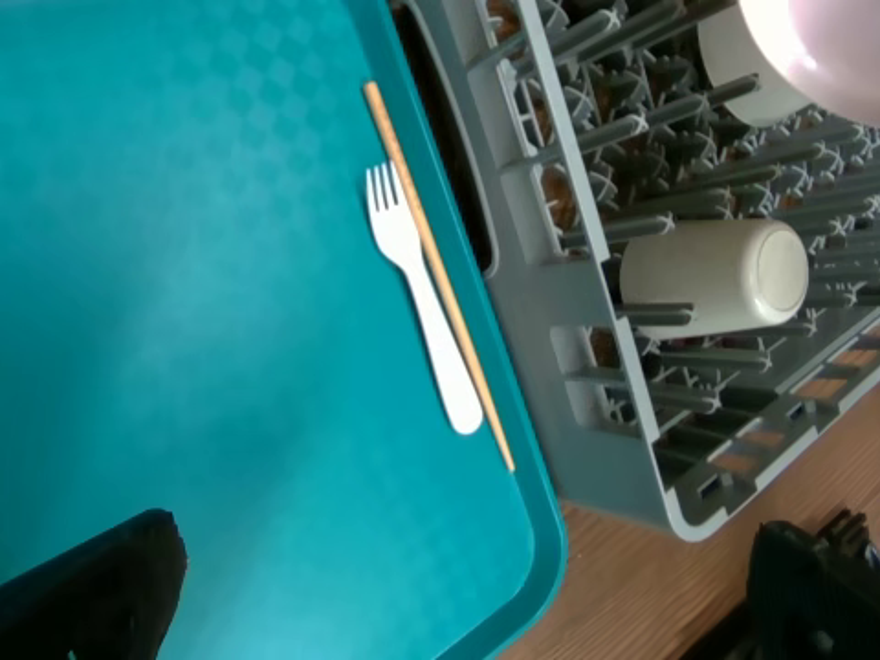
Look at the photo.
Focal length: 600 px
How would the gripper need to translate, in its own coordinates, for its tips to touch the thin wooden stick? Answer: left: 0.051 meters, up: 0.049 meters, forward: 0.269 meters
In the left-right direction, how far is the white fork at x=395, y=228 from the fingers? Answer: left: 0.039 meters
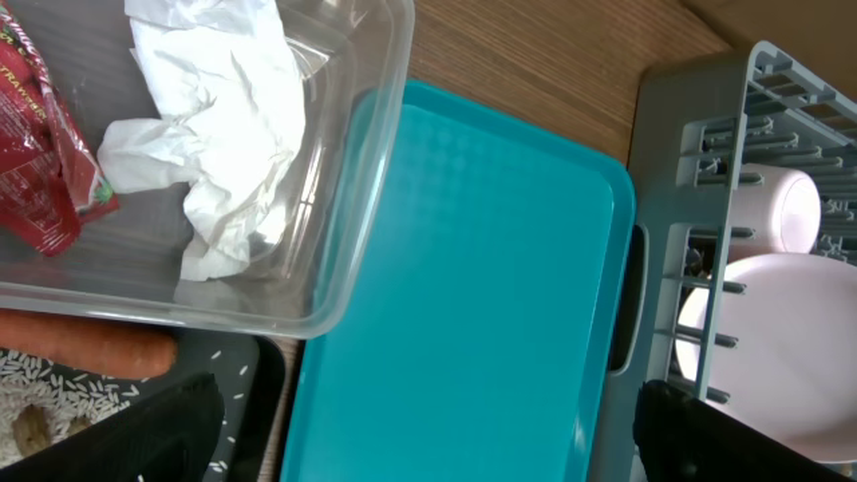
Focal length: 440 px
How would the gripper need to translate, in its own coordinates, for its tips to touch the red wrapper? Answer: left: 0.186 meters, up: 0.002 meters, forward: 0.133 meters
